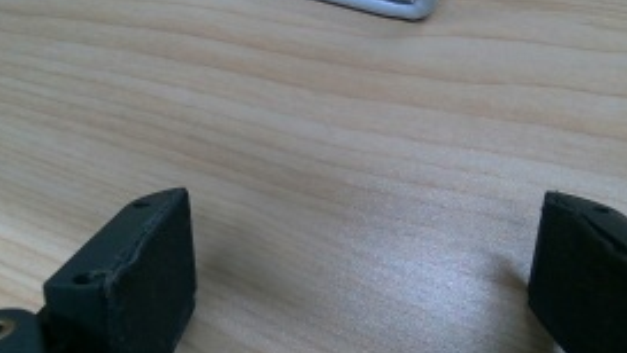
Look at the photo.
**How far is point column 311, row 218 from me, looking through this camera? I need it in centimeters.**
11.3 cm

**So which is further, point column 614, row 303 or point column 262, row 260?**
point column 262, row 260

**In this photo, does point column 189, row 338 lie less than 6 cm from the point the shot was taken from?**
nope

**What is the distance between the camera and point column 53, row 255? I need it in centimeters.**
10.8 cm

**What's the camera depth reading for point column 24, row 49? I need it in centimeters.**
14.1 cm

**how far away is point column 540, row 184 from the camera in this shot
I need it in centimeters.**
11.7 cm

